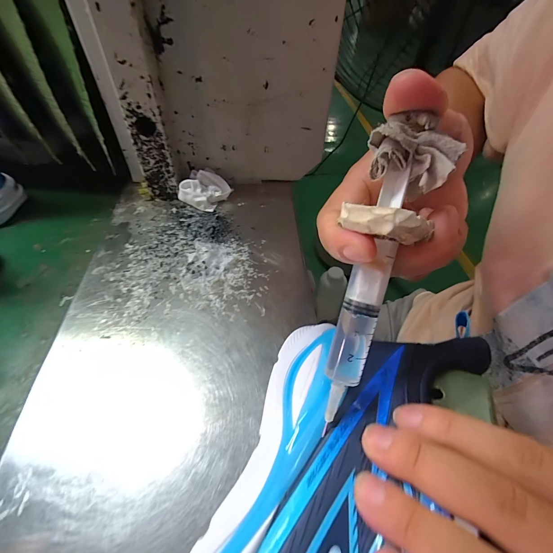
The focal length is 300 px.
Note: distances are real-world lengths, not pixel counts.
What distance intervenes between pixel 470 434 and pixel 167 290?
267 millimetres

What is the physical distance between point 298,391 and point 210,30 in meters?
0.355

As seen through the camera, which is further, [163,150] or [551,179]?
[163,150]

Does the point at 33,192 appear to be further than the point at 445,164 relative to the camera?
Yes

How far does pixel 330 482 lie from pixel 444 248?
0.112 meters

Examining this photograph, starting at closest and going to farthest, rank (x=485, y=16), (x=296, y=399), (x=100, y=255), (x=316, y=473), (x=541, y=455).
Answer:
(x=541, y=455), (x=316, y=473), (x=296, y=399), (x=100, y=255), (x=485, y=16)

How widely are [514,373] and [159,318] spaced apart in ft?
0.971

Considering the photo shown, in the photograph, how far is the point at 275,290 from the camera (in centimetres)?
30.7

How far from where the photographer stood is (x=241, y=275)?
31.7cm

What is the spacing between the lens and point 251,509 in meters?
0.125

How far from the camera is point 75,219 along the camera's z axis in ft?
1.331

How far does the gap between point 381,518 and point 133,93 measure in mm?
383

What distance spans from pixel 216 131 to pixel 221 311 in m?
0.239

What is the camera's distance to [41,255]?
0.359 m

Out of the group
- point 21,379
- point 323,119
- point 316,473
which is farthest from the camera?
point 323,119

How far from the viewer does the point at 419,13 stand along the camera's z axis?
66.3 centimetres

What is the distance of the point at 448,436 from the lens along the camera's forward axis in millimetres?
118

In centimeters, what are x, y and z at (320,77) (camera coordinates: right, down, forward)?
(5.1, -23.1, 34.3)

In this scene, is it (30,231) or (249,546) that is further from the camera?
(30,231)

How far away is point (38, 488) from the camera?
0.192 meters

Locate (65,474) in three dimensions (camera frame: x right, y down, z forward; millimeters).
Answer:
(-141, 133, 198)

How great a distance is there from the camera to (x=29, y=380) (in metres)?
0.265

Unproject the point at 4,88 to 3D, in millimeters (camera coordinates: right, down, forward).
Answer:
(-298, -206, 323)
